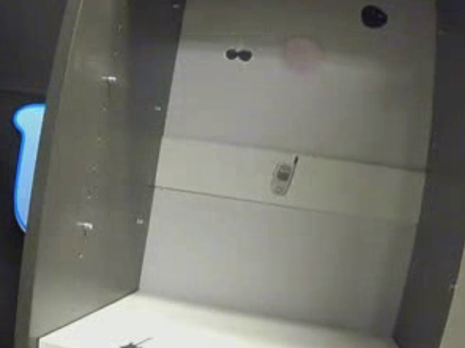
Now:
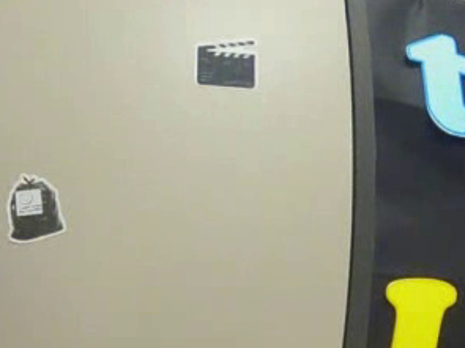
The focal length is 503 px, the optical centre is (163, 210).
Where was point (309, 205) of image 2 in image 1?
moved
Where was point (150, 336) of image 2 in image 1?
moved
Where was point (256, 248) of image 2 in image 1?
moved
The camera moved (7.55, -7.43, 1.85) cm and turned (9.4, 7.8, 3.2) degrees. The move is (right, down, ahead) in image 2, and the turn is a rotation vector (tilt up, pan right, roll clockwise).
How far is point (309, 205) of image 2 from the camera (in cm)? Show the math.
In image 1: it moved, so can't triangulate
Estimated depth ~ 31.7 cm
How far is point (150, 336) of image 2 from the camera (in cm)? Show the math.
In image 1: it moved, so can't triangulate
Estimated depth ~ 29.9 cm
